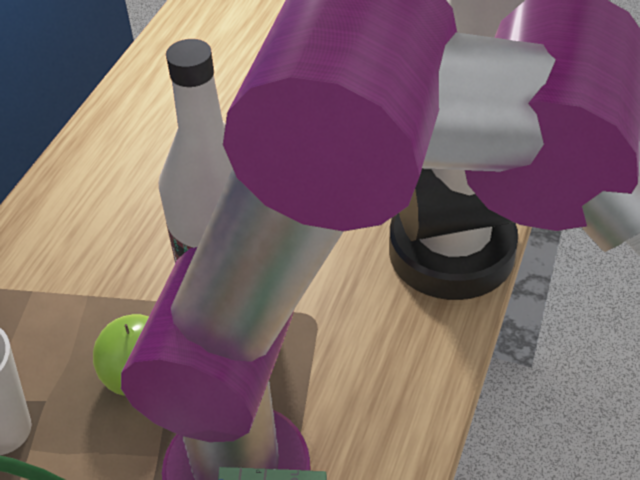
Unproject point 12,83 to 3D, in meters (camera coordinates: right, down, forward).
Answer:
(-0.416, -0.212, 1.318)

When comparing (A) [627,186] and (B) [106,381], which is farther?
(B) [106,381]

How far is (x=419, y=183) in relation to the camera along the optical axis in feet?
2.596

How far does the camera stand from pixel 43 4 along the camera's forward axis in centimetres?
134.2

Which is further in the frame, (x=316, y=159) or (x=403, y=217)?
(x=403, y=217)

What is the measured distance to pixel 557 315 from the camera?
6.225 feet

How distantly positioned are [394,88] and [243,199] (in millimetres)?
115

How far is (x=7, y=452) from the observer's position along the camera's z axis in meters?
0.783

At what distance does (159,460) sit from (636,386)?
123.3cm

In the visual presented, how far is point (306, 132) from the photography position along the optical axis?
398 millimetres

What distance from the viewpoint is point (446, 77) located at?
1.399ft

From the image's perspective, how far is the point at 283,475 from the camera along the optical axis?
0.572 meters

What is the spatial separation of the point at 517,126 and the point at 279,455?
1.227 ft

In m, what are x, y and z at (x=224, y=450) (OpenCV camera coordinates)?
(-0.064, 0.141, 0.654)

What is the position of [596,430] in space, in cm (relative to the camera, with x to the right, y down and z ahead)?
(48.9, 33.7, 172.3)

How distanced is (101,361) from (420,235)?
28.1 cm

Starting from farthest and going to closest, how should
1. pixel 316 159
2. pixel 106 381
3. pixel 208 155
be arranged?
pixel 106 381 > pixel 208 155 > pixel 316 159

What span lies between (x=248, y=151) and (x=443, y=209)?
1.334 ft

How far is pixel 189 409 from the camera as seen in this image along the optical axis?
0.594 meters

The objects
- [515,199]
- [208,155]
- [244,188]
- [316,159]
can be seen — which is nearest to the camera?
[316,159]

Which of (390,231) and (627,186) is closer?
(627,186)

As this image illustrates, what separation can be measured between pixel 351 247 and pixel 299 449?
0.242 meters

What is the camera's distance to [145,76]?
3.633 feet
